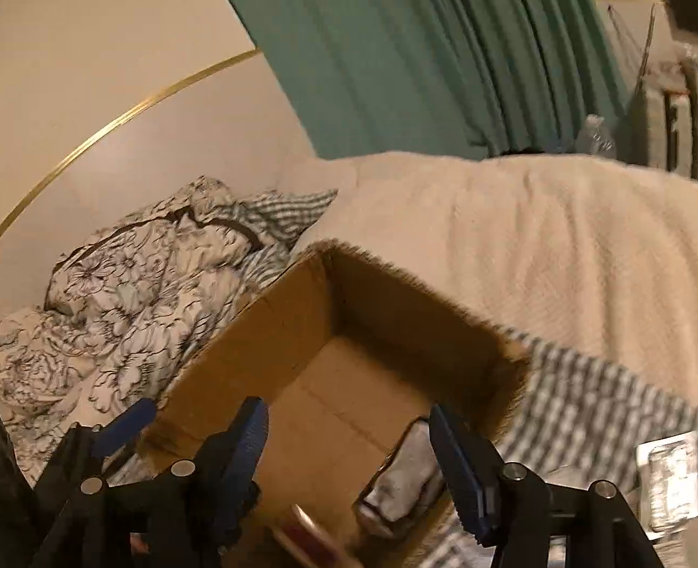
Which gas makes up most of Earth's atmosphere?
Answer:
Nitrogen
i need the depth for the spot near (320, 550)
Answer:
approx. 19.4 cm
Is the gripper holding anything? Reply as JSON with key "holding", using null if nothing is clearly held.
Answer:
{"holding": null}
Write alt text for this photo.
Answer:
A robot's black grippers reach toward an open cardboard box on a bed, with a green curtain behind.
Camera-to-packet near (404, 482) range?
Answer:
approx. 25.6 cm
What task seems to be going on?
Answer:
The robot seems to be moving small items into or out of a cardboard box.
